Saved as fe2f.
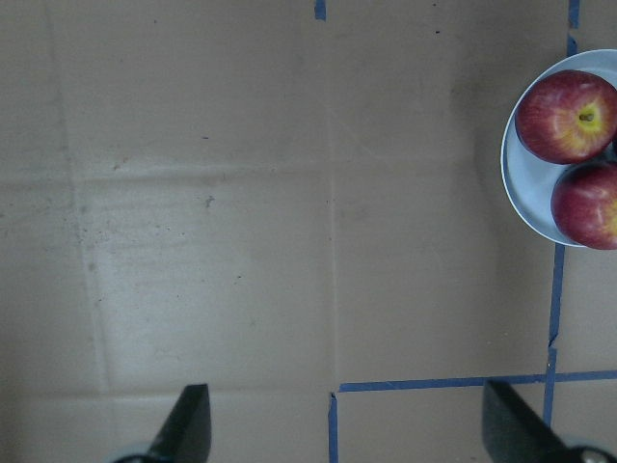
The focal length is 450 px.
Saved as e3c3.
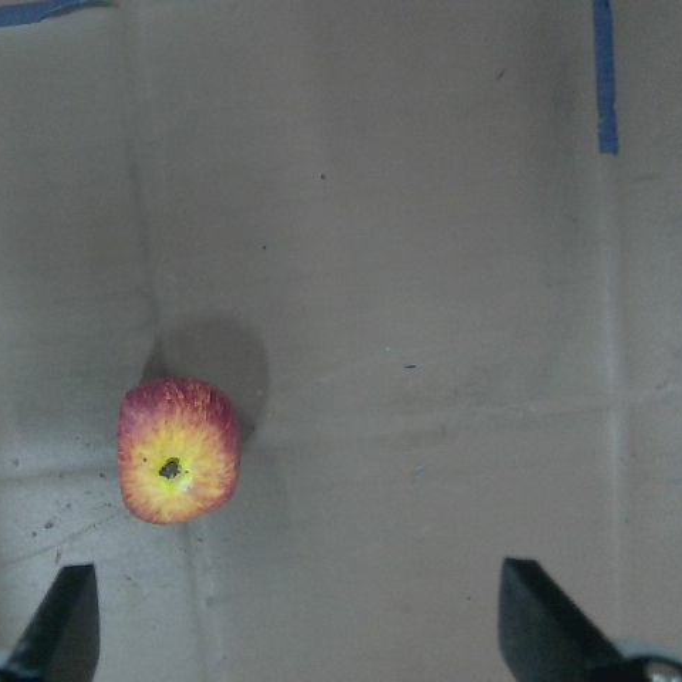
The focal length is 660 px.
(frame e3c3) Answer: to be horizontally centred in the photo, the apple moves right.
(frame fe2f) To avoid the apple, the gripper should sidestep left.
